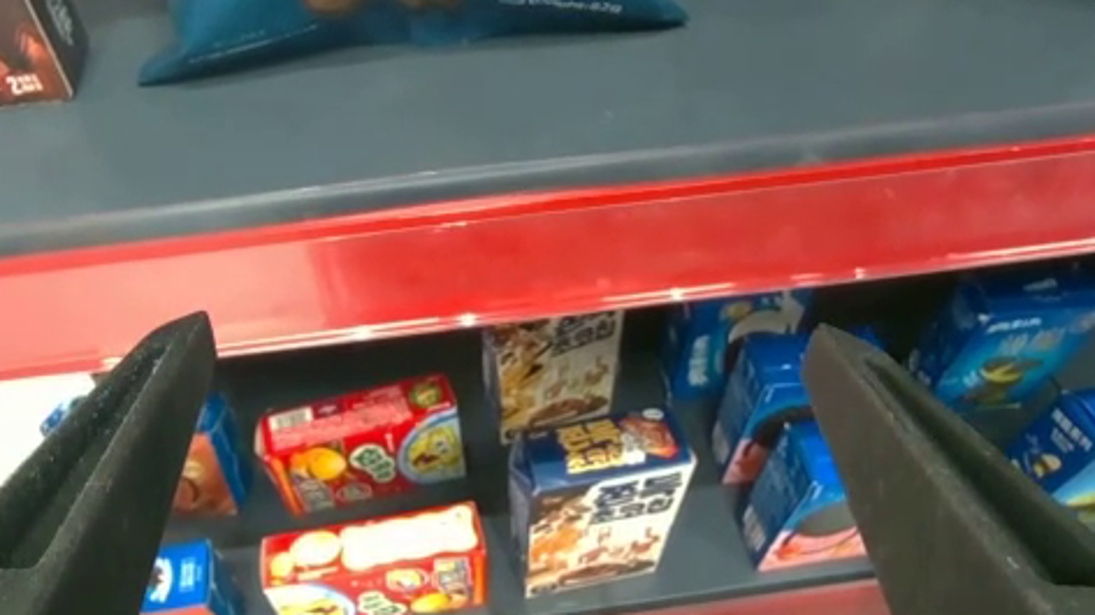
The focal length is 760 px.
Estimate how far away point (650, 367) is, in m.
0.705
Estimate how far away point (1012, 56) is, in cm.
27.5
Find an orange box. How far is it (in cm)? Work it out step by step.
Pixel: (383, 569)
Edges: (266, 590), (485, 552)
Span in the image = sqrt((485 - 266)**2 + (590 - 552)**2) = 222 px
Real span ~ 15.5 cm
Depth = focal length * real span / span in the image = 760 * 15.5 / 222 = 53.1 cm
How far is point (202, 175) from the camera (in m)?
0.249
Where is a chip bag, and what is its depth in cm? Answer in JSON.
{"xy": [258, 12], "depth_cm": 25.6}
